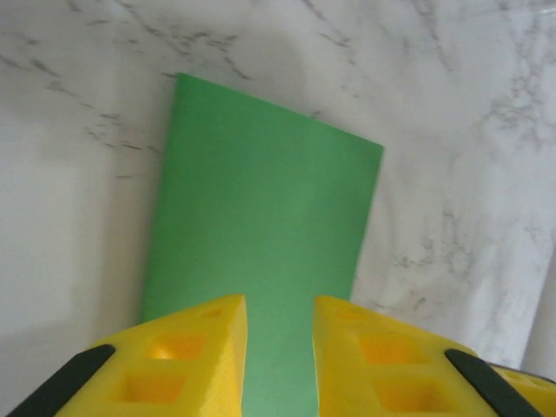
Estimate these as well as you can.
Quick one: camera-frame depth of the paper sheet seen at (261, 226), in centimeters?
It's roughly 11.0 centimetres from the lens.
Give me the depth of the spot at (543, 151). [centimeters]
Roughly 33.6 centimetres from the viewpoint.
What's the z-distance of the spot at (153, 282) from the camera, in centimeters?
It's about 9.0 centimetres away.
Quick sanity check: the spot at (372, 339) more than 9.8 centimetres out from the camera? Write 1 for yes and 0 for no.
0
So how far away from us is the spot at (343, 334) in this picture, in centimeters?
It's roughly 7.0 centimetres from the lens.
